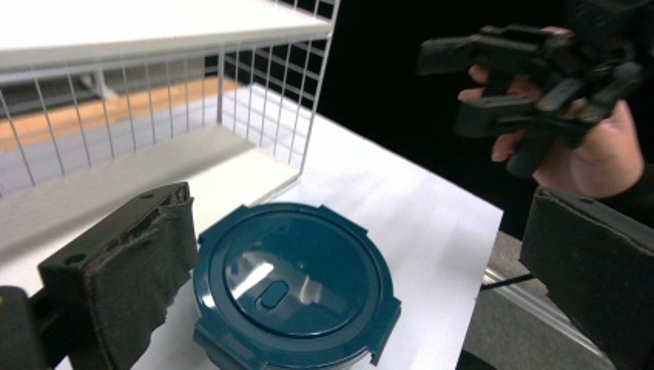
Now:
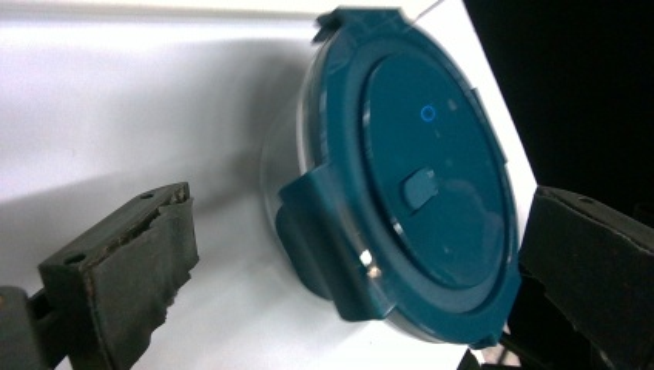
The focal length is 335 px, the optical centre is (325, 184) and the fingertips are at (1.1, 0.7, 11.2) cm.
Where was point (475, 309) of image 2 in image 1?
[353, 337]
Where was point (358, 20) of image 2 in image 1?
[215, 231]
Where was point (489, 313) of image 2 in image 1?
[361, 336]
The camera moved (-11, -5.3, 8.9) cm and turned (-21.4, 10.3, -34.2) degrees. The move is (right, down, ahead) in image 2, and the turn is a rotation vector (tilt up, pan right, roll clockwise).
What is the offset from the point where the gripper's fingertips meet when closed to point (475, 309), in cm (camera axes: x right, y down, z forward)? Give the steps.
In image 1: (353, 337)
Lens distortion: small
Corrected for the turn = (353, 337) rotated by (21.4, -10.3, 34.2) degrees = (246, 184)
Parallax in x = 246 - 475 = -229 px
Pixels from centre = 246 - 325 = -79 px
Depth = (focal length * move right - pixels from centre * move ahead) / parallax = (335 * (-11) - (-79) * 8.9) / (-229) = (-3685 - (-703.1)) / (-229) = -2981.9 / (-229) = 13.0 cm
Right of the camera = (x - centre x) * depth / focal length = (475 - 325) * 13.0 / 335 = 5.8 cm
Down from the camera = (y - centre y) * depth / focal length = (309 - 184) * 13.0 / 335 = 4.9 cm
From the fingertips = (right, down, depth) - fingertips = (5.8, 4.9, 13.0) - (1.1, 0.7, 11.2) = (4.7, 4.2, 1.8) cm
Is that point where the fingertips would close? no
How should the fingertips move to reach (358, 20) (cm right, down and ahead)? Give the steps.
In image 1: (215, 231)
Lens distortion: small
Corrected for the turn = (215, 231) rotated by (21.4, -10.3, 34.2) degrees = (169, 9)
Parallax in x = 169 - 358 = -189 px
Pixels from centre = 169 - 325 = -156 px
Depth = (focal length * move right - pixels from centre * move ahead) / parallax = (335 * (-11) - (-156) * 8.9) / (-189) = (-3685 - (-1388.4)) / (-189) = -2296.6 / (-189) = 12.2 cm
Right of the camera = (x - centre x) * depth / focal length = (358 - 325) * 12.2 / 335 = 1.2 cm
Down from the camera = (y - centre y) * depth / focal length = (20 - 184) * 12.2 / 335 = -6.0 cm
From the fingertips = (right, down, depth) - fingertips = (1.2, -6.0, 12.2) - (1.1, 0.7, 11.2) = (0.1, -6.7, 1.0) cm
Is that point where the fingertips would close? no
